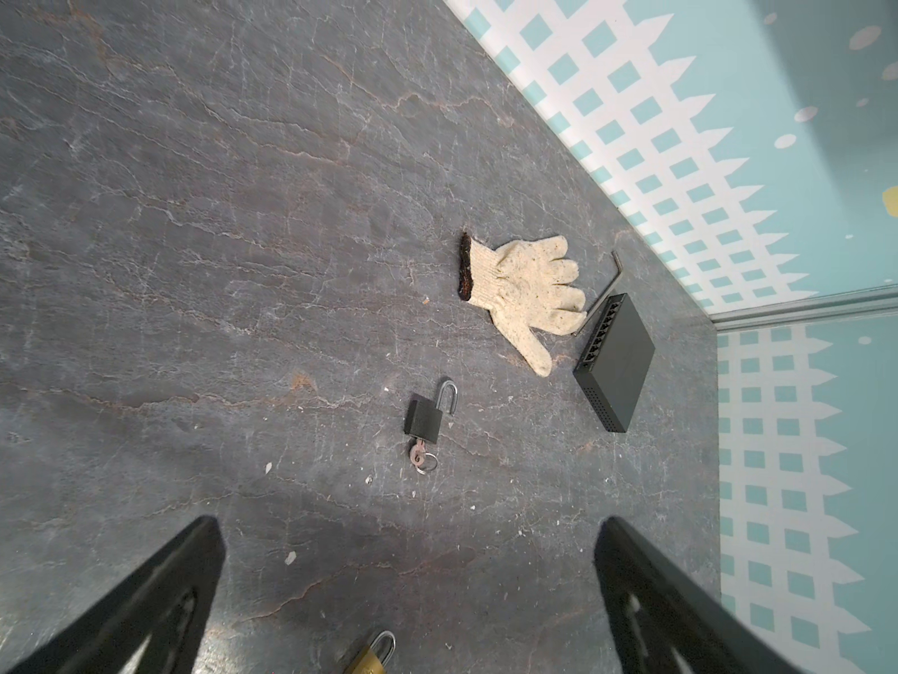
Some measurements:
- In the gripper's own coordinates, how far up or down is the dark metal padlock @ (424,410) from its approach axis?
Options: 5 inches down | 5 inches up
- 5 inches down
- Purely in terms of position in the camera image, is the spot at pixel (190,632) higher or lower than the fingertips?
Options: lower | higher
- lower
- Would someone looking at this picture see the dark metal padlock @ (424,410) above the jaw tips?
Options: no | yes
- yes
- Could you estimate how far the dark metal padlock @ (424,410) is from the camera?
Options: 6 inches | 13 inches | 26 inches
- 13 inches
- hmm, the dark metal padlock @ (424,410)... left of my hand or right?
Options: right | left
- right
